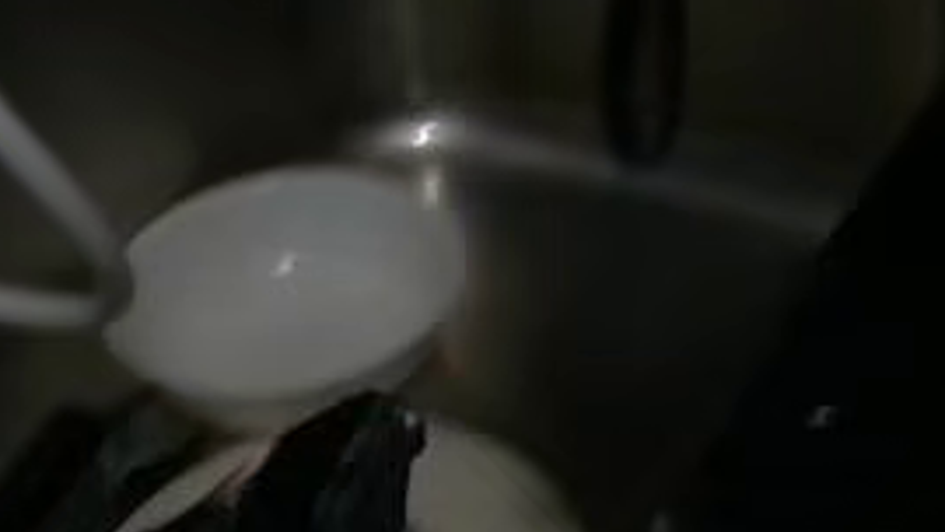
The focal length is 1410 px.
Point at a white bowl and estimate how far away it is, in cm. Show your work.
Location: (292, 292)
Edges: (122, 361), (453, 227)
Apparent size = sqrt((453 - 122)^2 + (361 - 227)^2) = 357 px
Actual size ≈ 14.6 cm
Distance from the camera = focal length * actual size / apparent size = 1410 * 14.6 / 357 = 57.7 cm
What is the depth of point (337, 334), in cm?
55.6
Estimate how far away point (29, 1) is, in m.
0.537
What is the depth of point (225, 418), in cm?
54.1
